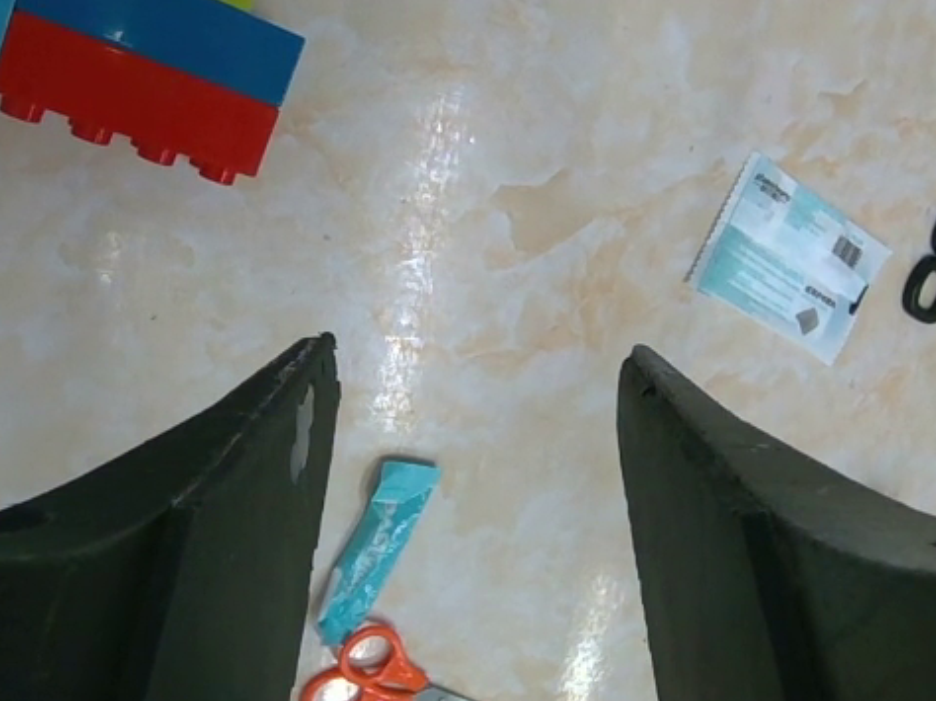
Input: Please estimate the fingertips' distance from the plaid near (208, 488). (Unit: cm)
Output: Can't see any plaid
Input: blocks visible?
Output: Yes
